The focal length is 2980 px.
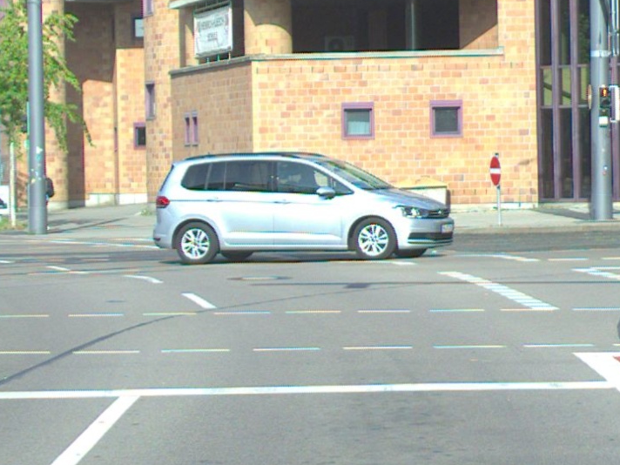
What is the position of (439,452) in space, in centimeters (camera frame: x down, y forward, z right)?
(110, 1504, 65)

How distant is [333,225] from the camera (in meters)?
43.9

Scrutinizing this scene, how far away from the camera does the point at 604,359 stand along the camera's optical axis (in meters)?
21.6

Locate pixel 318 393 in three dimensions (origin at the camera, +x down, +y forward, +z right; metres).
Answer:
(1.00, 18.64, 0.05)

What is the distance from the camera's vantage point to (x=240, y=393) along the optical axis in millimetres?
18748

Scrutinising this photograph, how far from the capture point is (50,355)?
22526 mm

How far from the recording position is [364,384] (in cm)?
1916

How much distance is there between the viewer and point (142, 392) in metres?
18.8

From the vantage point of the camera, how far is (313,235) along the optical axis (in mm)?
43962

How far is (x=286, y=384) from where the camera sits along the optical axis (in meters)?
19.4

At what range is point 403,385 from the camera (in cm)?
1916

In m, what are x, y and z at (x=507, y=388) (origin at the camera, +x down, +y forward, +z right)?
(0.98, 18.78, 1.24)
